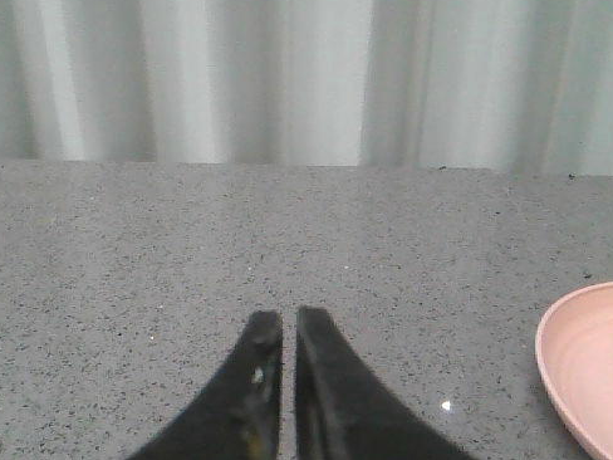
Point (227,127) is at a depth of 66 centimetres.
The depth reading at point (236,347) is 9 centimetres.
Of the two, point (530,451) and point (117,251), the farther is point (117,251).
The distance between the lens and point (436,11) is 59 centimetres.
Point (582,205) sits 60 centimetres from the camera.
